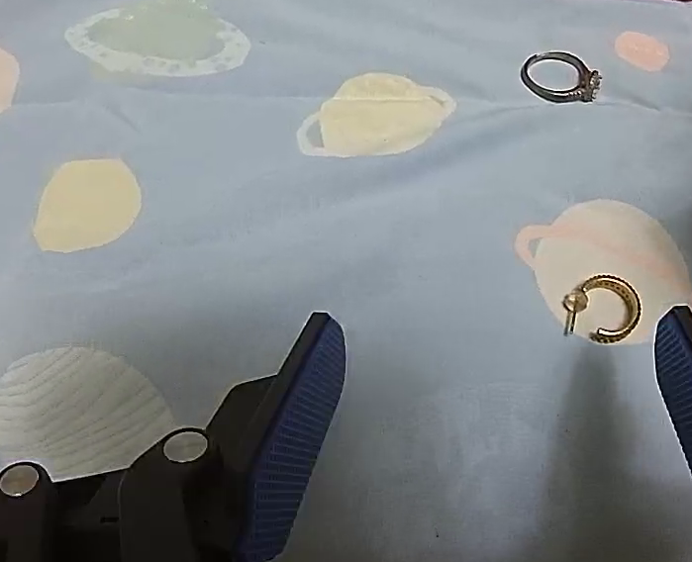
The distance from the camera to the point at 346,16 is 18.8 cm.
Of the point at 288,122 and the point at 670,458, the lower depth value goes to the point at 670,458.
Looking through the camera, the point at 522,382 is about 13.8 cm away.
Measured point to point, the point at 346,16 and the point at 670,458 are 16.3 cm apart.
The scene depth at the point at 349,318 is 14.8 cm.
The scene depth at the point at 487,102 is 17.1 cm.
